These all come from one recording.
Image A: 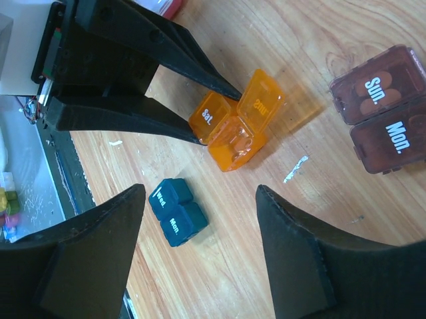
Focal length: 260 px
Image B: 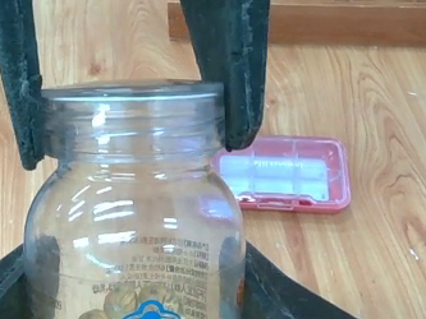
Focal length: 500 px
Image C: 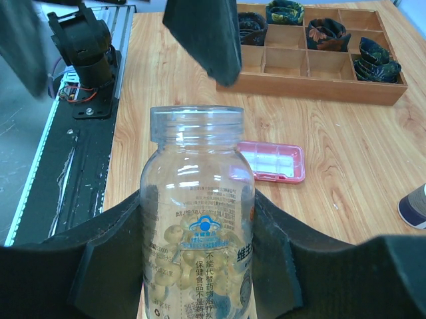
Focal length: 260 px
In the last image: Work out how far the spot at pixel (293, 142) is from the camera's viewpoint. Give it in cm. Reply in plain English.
Depth: 45.1cm.
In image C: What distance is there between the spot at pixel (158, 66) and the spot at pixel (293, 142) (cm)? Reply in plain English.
Straight line: 33.2cm.
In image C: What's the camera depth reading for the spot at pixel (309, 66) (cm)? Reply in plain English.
Approximately 54.0cm.
